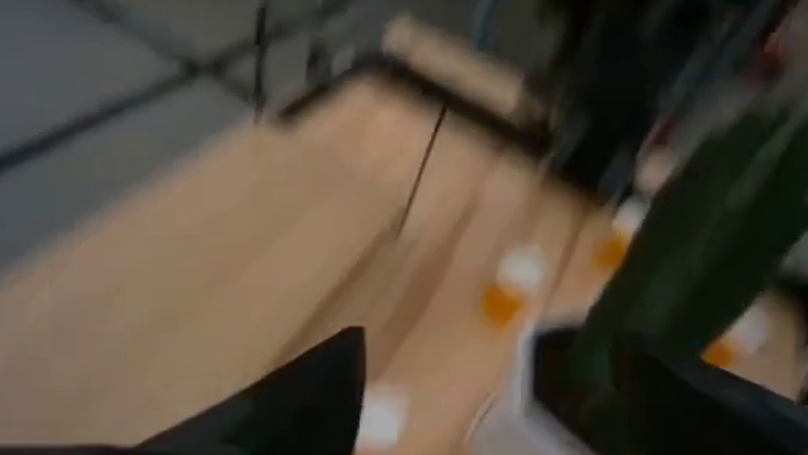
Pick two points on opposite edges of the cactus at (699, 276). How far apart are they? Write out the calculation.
Actual size ≈ 6.5 cm
Opposite edges: (639, 231), (744, 310)
Size in pixels = sqrt((744 - 639)^2 + (310 - 231)^2) = 131 px
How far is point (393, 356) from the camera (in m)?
0.479
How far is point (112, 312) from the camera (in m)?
0.380
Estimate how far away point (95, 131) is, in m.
1.647
